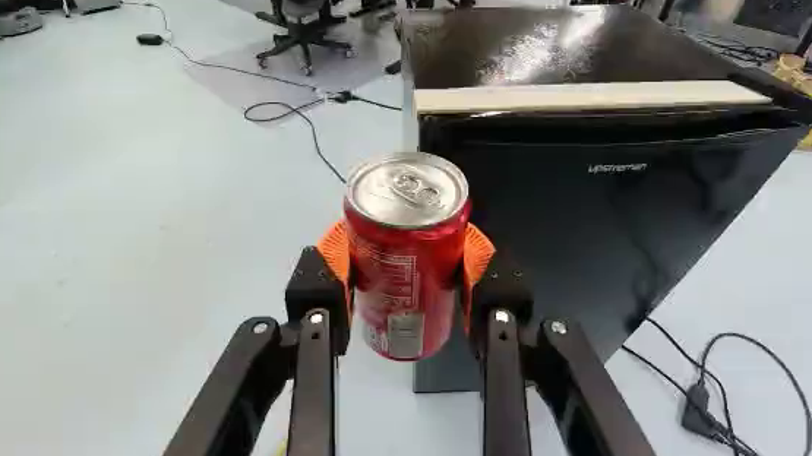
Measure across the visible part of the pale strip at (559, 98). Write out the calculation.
True size ≈ 42.4 cm
Endpoints: (414, 103), (755, 92)
Size in the image = √((755 − 414)² + (103 − 92)²) = 341 px
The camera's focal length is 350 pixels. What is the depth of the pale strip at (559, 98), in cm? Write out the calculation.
Distance = focal length × true size / size in the image = 350 × 42.4 / 341 = 43.5 cm
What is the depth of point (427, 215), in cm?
15.0
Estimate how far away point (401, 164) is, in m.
0.176
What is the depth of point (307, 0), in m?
2.038
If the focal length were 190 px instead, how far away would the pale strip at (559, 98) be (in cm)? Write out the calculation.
Distance = focal length × true size / size in the image = 190 × 42.4 / 341 = 23.6 cm
